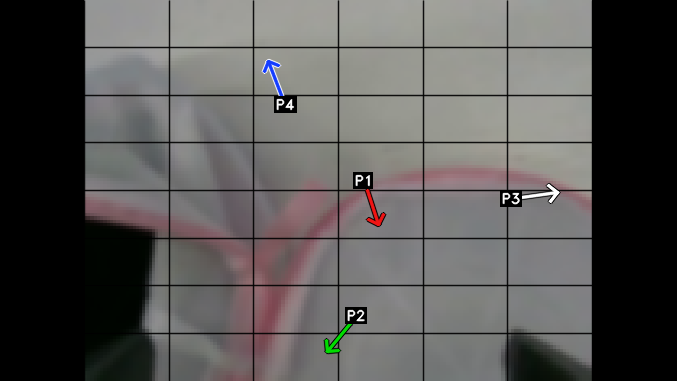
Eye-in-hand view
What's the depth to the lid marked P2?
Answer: Roughly 27.2 cm
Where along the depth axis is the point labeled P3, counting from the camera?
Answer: Roughly 24.7 cm
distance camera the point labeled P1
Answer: Roughly 27.1 cm
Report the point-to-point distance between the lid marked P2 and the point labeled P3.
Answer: Roughly 11.5 cm
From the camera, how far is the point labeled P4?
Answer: Roughly 30.0 cm
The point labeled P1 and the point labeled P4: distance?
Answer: Roughly 9.3 cm
